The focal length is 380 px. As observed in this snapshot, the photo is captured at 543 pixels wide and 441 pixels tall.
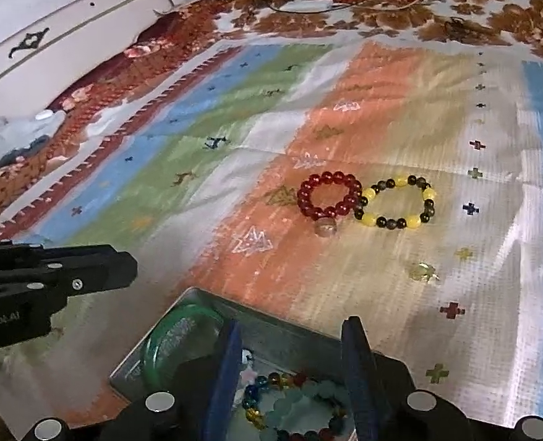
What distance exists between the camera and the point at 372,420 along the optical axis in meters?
0.072

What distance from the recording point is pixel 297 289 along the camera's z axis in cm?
30.5

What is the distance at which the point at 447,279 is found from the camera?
0.278 m

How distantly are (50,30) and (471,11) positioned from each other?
3.659ft

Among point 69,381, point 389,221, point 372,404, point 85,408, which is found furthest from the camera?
point 389,221

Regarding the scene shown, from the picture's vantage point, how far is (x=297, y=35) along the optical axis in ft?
2.637

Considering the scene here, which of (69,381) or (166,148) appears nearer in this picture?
(69,381)

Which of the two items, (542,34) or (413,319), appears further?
(542,34)

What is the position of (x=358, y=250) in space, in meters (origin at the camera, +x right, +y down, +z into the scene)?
(0.075, 0.025, 0.323)

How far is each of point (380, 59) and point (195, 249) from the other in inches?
19.04

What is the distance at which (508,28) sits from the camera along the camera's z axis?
2.119 feet

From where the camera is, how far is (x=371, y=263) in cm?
30.8

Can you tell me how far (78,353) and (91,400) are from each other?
0.173ft

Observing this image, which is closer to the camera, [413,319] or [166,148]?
[413,319]

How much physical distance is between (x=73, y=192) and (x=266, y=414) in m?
0.434

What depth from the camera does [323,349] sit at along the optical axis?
20.0 cm

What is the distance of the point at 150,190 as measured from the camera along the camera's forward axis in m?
0.458

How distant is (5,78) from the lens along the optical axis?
777 mm

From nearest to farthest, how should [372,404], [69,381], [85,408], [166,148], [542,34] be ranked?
1. [372,404]
2. [85,408]
3. [69,381]
4. [166,148]
5. [542,34]

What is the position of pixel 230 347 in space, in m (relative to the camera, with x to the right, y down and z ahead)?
(-0.012, 0.037, 0.106)

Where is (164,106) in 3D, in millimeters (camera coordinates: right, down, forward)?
(-198, -209, 658)

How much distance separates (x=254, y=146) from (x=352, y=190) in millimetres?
160

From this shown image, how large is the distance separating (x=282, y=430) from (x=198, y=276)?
16.2 cm
